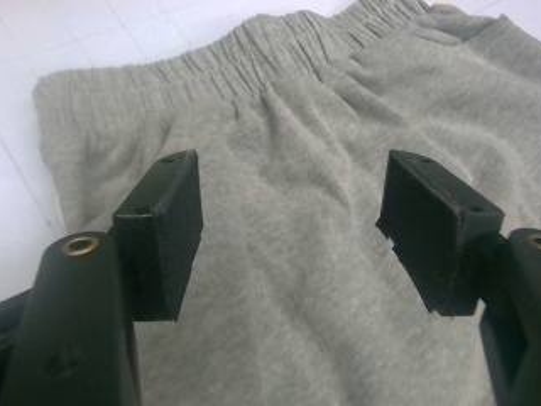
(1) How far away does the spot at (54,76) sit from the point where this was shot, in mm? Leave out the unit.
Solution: 207
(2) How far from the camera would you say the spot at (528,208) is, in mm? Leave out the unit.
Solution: 231
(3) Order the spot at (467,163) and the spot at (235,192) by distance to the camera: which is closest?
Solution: spot at (235,192)
